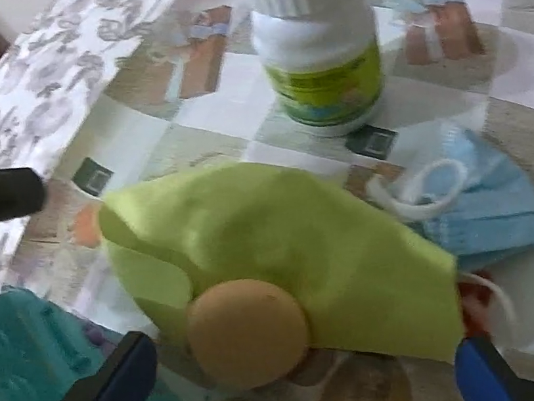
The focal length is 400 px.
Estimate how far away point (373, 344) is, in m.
0.150
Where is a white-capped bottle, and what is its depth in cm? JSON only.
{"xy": [312, 35], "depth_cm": 15.1}
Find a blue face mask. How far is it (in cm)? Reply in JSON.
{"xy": [483, 206], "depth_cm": 13.9}
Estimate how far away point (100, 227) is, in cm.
16.5
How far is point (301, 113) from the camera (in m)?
0.196
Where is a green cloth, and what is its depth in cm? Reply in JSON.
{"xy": [269, 245], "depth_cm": 16.3}
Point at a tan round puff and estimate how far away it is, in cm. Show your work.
Pixel: (246, 334)
Edge pixels: (191, 351), (304, 314)
Span in pixels = √((304 - 191)² + (351 - 314)²) = 119 px
Actual span ≈ 4.7 cm
Depth = focal length × actual span / span in pixels = 400 × 4.7 / 119 = 15.8 cm
